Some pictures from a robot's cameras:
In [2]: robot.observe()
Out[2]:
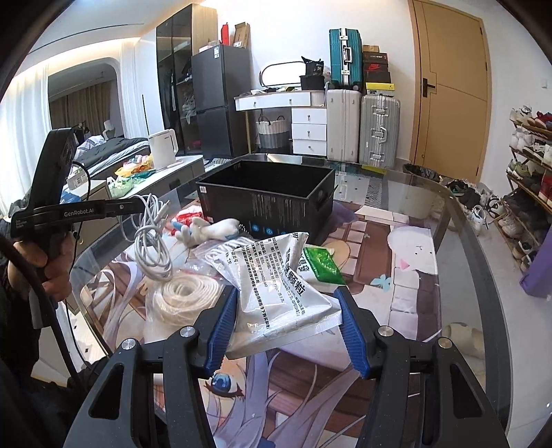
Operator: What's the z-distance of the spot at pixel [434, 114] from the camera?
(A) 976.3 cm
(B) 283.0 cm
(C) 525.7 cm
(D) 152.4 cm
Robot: (D)
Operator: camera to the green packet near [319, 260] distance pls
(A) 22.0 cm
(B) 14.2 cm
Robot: (A)
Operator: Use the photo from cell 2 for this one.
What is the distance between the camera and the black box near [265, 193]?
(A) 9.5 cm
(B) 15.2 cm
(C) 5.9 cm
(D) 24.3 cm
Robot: (D)
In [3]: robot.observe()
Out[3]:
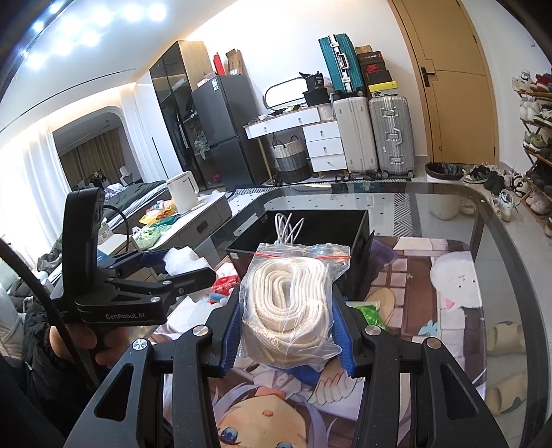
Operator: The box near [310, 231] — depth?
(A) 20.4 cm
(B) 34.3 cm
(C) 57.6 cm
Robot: (B)
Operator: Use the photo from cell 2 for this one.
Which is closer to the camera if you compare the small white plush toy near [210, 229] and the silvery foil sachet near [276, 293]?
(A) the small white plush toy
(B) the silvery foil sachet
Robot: (B)
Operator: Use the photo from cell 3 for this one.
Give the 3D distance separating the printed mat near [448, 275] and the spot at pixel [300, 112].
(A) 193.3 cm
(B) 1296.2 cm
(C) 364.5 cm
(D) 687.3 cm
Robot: (A)
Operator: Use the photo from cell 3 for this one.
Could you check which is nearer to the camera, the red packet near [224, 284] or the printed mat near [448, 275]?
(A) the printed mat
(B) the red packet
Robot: (A)
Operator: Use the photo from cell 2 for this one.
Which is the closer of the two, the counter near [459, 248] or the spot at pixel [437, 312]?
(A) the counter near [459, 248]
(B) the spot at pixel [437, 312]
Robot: (B)
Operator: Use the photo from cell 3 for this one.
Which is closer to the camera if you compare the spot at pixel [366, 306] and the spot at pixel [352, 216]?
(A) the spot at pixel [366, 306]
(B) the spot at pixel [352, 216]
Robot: (A)
